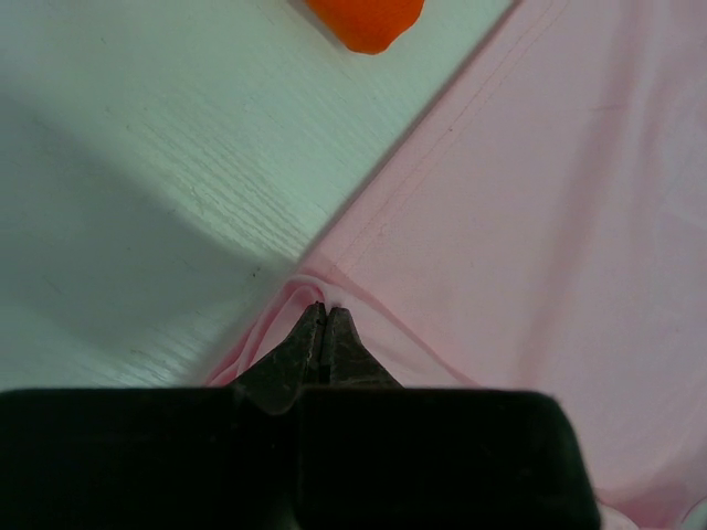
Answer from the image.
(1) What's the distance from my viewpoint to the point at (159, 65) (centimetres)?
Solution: about 12.6cm
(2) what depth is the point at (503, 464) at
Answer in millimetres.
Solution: about 31mm
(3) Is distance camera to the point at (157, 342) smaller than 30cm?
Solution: yes
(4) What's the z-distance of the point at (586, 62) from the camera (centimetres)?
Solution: about 20.8cm
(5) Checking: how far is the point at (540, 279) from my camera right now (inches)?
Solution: about 9.3in
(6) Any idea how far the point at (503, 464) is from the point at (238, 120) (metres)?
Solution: about 0.135m
